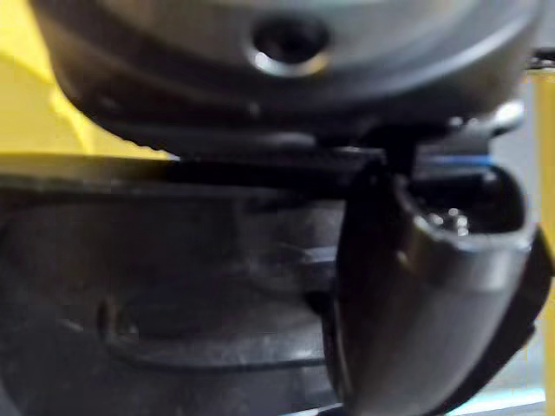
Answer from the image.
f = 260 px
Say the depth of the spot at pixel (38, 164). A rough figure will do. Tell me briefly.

The distance from the camera to the spot at pixel (38, 164) is 7 centimeters.

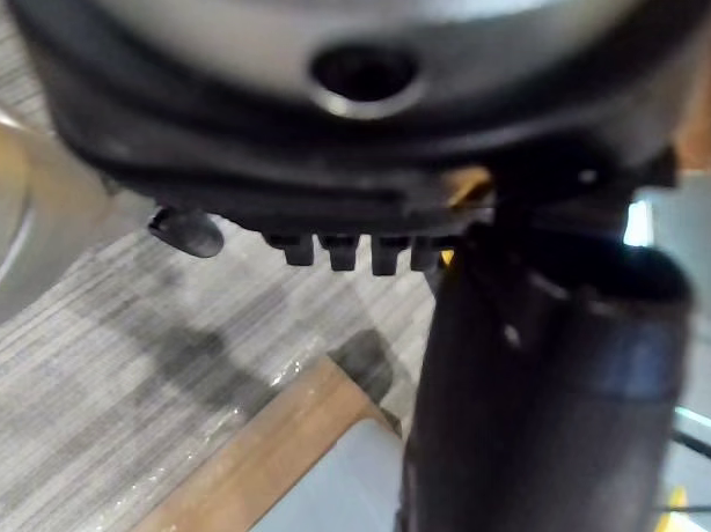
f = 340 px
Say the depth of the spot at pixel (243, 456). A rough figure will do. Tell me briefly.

The distance from the camera to the spot at pixel (243, 456) is 64 centimeters.

